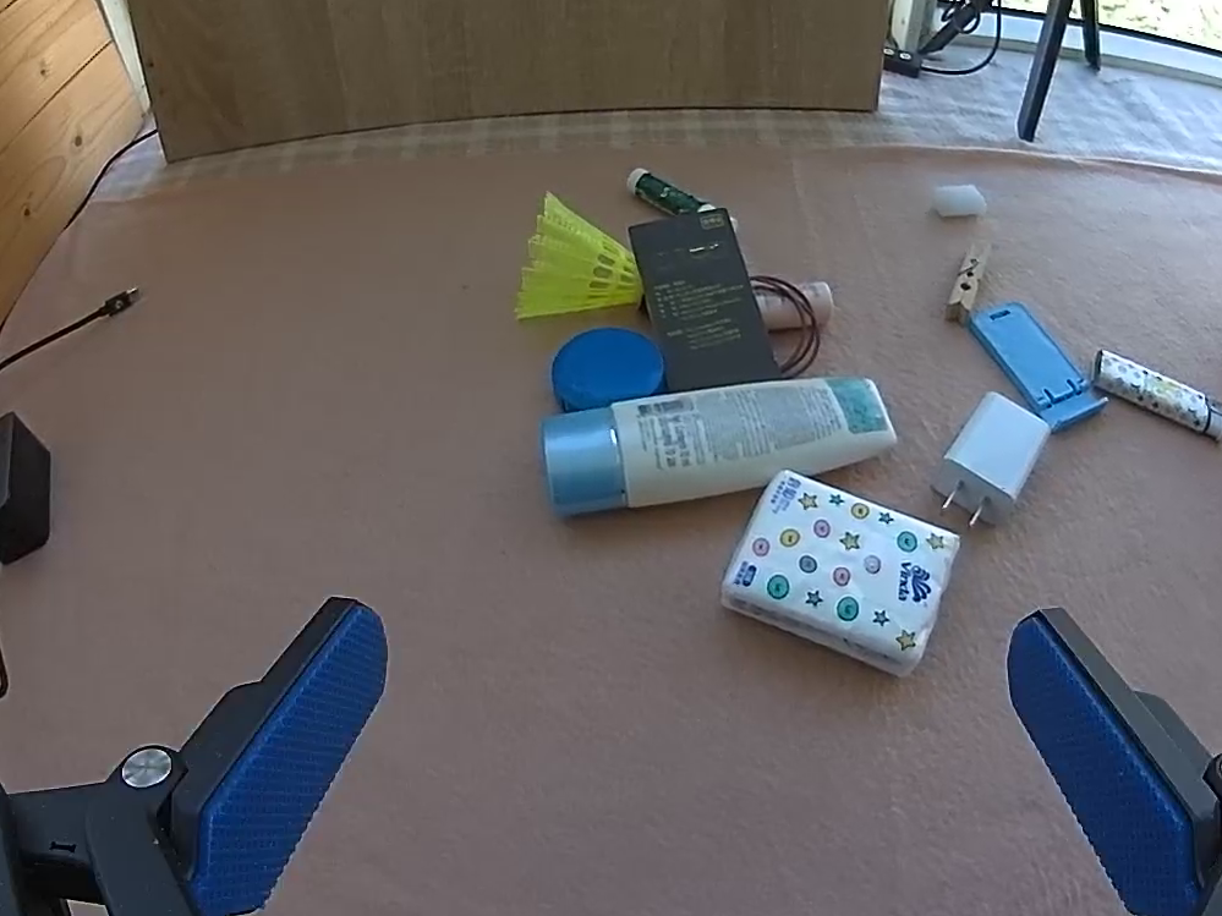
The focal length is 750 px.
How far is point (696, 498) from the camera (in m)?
0.291
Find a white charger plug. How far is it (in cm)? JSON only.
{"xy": [984, 475], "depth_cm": 28.5}
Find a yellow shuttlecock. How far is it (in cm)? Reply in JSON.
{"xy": [575, 264], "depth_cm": 33.3}
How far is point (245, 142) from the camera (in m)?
0.473
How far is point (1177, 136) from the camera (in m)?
0.522
